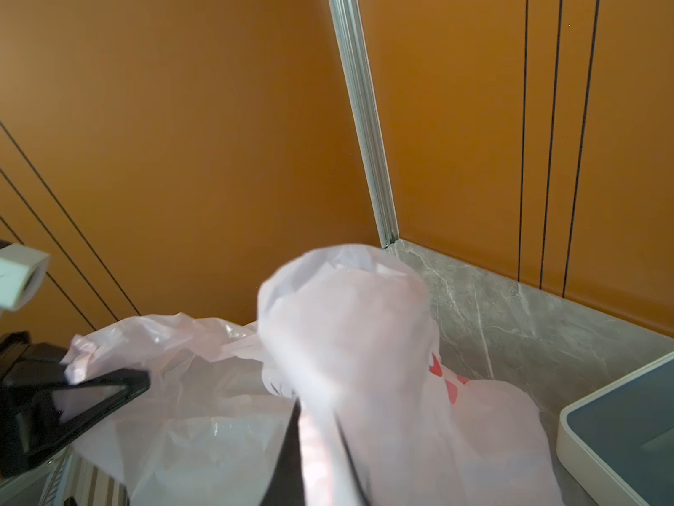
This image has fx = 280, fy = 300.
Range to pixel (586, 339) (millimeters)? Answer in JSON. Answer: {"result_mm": 435}
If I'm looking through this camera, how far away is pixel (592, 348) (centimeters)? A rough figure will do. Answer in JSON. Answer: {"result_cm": 42}
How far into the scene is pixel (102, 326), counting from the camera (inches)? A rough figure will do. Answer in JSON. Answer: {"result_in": 20}
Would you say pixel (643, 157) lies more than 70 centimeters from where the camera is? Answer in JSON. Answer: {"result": false}
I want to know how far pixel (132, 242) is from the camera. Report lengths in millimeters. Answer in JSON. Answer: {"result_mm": 501}
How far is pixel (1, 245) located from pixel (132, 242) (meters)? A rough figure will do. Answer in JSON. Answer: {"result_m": 0.37}
